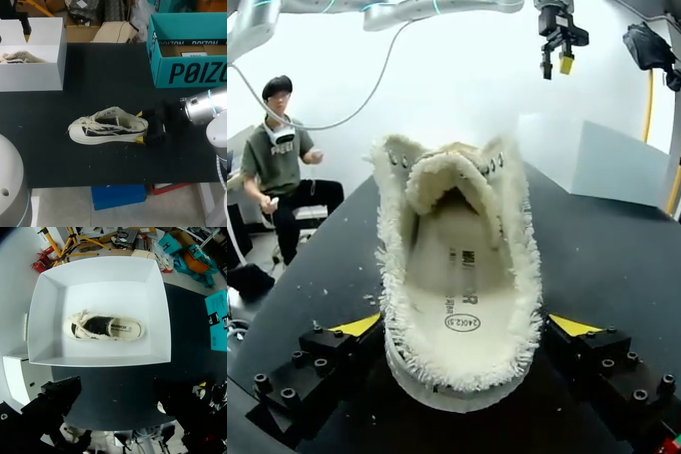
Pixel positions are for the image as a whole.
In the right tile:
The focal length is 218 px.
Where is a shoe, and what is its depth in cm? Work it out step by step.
Pixel: (521, 256)
Edges: (381, 276), (540, 266)
Span in pixels = sqrt((540 - 381)^2 + (276 - 266)^2) = 159 px
Actual span: about 7.1 cm
Depth = focal length * actual span / span in pixels = 218 * 7.1 / 159 = 9.7 cm
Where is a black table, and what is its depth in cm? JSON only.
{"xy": [620, 267], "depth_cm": 18.2}
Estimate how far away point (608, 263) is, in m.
0.188
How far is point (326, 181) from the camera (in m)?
1.077
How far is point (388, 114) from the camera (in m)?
1.191
